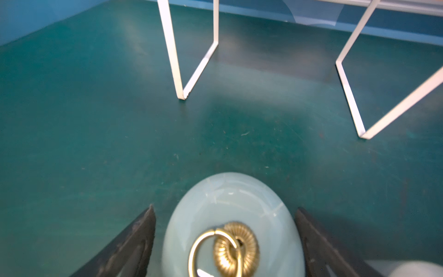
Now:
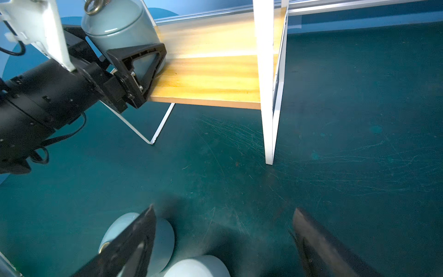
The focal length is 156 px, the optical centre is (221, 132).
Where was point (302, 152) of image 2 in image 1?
[395, 129]
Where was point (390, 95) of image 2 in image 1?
out of view
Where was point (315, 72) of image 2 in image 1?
[368, 61]
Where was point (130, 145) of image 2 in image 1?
[144, 97]
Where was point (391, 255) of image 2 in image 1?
out of view
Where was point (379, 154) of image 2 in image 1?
out of view
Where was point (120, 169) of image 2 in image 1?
[129, 126]
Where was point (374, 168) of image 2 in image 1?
out of view
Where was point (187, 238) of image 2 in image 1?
hidden
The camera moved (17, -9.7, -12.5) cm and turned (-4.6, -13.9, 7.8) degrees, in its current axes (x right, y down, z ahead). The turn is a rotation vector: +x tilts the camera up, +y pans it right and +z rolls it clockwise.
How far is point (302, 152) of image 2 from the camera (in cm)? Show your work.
In image 1: (395, 129)
Lens distortion: small
Without the rotation = (395, 129) rotated by (4.6, 13.9, -7.8) degrees = (514, 75)
Shift in x = 514 − 302 = 212 px
Pixels from centre = 514 − 221 = 293 px
Depth = (focal length × move right − pixels from centre × move ahead) ÷ shift = (156 × 17 − 293 × (-12.5)) ÷ 212 = (2652 − (-3662.5)) ÷ 212 = 6314.5 ÷ 212 = 29.8 cm
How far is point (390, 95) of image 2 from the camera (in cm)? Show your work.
In image 1: out of view, so can't triangulate
Estimated depth ≈ 30.9 cm
